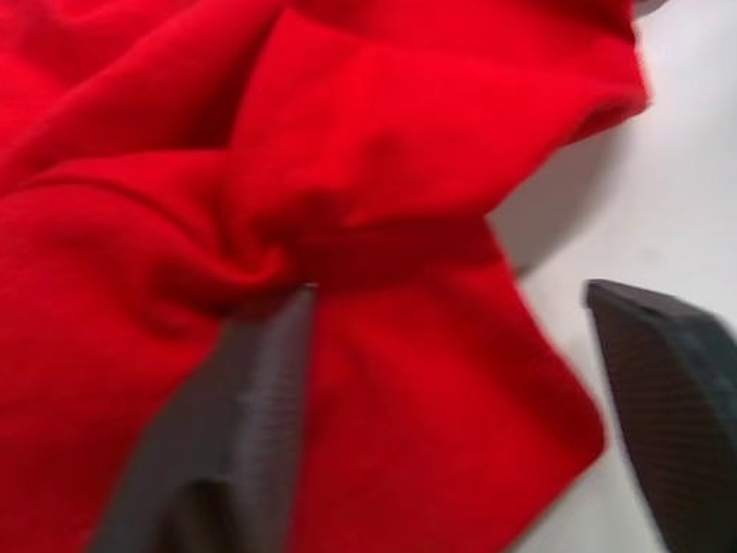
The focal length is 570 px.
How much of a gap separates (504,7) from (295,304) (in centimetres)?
9.6

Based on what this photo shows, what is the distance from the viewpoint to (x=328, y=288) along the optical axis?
0.098m

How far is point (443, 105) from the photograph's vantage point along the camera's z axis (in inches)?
3.73

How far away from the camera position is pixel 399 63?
0.098 metres

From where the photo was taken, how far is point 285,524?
0.240 ft

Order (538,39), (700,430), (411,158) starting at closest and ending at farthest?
1. (700,430)
2. (411,158)
3. (538,39)

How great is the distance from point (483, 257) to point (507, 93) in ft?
0.095

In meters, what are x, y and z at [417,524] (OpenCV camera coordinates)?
(0.008, 0.039, 0.091)

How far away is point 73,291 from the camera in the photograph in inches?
3.25

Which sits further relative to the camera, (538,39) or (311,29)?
(538,39)

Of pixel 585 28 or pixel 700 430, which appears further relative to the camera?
pixel 585 28

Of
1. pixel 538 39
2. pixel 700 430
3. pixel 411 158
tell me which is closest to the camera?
pixel 700 430

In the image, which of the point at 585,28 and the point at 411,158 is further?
the point at 585,28

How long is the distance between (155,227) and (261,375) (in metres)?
0.031

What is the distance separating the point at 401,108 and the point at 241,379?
51 mm

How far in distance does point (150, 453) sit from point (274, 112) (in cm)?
5.5

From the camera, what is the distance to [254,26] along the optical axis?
98mm

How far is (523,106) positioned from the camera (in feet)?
0.317

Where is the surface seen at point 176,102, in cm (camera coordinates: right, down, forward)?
(-3.2, -2.9, 9.5)

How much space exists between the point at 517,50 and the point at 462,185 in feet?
0.190

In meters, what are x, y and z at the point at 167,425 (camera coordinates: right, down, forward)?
(-0.022, 0.016, 0.064)

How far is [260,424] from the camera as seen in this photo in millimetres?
67

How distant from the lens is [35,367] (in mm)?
79
